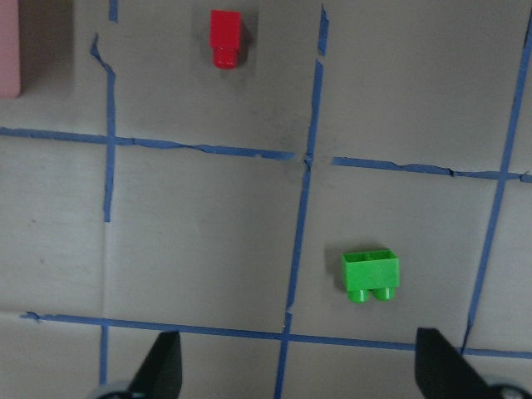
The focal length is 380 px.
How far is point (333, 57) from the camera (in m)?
0.444
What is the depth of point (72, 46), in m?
0.440
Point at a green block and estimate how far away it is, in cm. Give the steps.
Pixel: (371, 270)
Edge pixels: (343, 279), (398, 273)
Size in the image = √((398 − 343)² + (279 − 273)²) = 55 px
Actual size ≈ 6.5 cm
Depth = focal length × actual size / size in the image = 380 × 6.5 / 55 = 44.9 cm
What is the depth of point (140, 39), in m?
0.439
